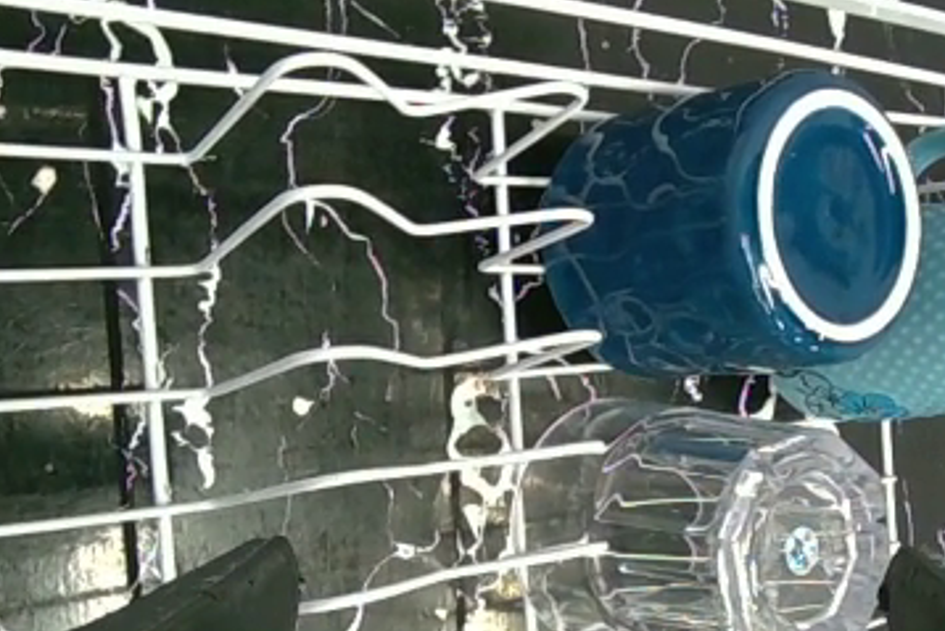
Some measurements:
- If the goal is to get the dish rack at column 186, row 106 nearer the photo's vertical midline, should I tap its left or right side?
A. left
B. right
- A.
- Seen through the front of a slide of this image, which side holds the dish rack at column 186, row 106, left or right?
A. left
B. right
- A.
